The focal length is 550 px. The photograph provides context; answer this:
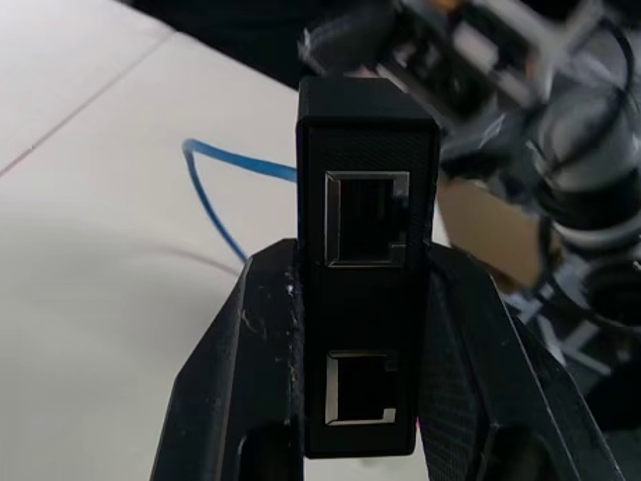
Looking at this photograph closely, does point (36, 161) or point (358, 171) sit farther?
point (36, 161)

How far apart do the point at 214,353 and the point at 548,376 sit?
4.0cm

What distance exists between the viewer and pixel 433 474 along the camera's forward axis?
77 mm

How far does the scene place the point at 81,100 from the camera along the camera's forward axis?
0.418 metres

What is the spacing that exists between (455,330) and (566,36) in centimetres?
18.4

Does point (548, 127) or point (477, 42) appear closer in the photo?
point (477, 42)

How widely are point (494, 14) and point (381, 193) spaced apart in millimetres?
170

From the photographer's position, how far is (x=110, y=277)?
30.2 cm

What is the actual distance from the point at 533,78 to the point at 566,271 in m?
0.186

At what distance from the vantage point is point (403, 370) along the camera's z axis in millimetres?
88

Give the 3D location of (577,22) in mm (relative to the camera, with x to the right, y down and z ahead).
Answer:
(97, -82, 206)

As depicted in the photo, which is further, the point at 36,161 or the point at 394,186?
the point at 36,161

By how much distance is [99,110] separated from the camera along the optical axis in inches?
16.54

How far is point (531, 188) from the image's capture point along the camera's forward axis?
328 millimetres

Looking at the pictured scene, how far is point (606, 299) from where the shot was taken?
0.357 metres

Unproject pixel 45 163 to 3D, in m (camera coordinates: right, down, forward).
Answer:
(-0.178, -0.050, 0.345)

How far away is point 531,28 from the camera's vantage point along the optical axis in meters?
0.214

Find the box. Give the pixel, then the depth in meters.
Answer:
(364, 257), 0.083 meters
